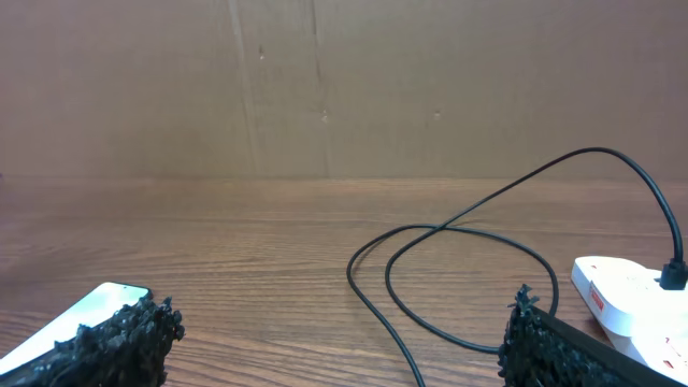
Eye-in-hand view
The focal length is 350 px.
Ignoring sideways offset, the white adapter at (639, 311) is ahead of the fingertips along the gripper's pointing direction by thirteen centimetres.
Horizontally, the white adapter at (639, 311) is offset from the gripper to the right.
